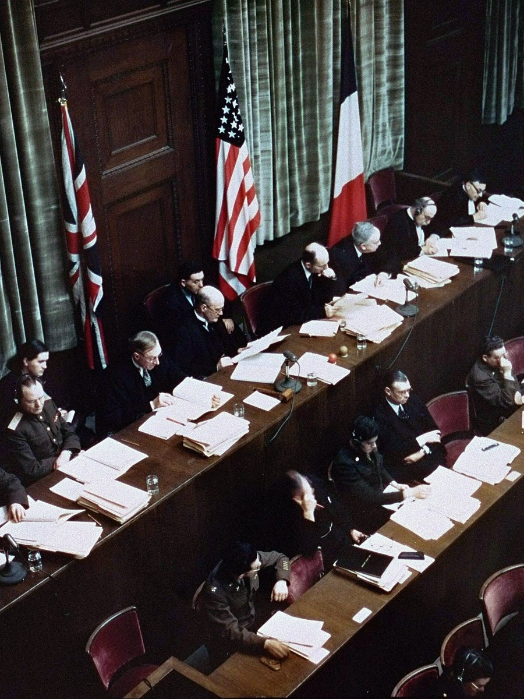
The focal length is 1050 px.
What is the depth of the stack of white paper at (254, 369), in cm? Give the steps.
Edge pixels: (230, 378), (284, 358)
True size ≈ 40.5 cm
Apparent size = √((284 − 230)² + (378 − 358)²) = 58 px
Distance = focal length × true size / apparent size = 1050 × 40.5 / 58 = 733.2 cm
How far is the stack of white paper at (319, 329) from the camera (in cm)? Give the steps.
Edge pixels: (300, 327), (338, 329)
True size ≈ 28.4 cm
Apparent size = √((338 − 300)² + (329 − 327)²) = 38 px
Distance = focal length × true size / apparent size = 1050 × 28.4 / 38 = 784.7 cm
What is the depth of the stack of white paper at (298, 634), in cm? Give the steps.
Edge pixels: (266, 621), (329, 654)
True size ≈ 36.1 cm
Apparent size = √((329 − 266)² + (654 − 621)²) = 71 px
Distance = focal length × true size / apparent size = 1050 × 36.1 / 71 = 533.9 cm
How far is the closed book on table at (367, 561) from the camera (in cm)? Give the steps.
Edge pixels: (338, 554), (386, 569)
True size ≈ 27.8 cm
Apparent size = √((386 − 338)² + (569 − 554)²) = 50 px
Distance = focal length × true size / apparent size = 1050 × 27.8 / 50 = 583.8 cm
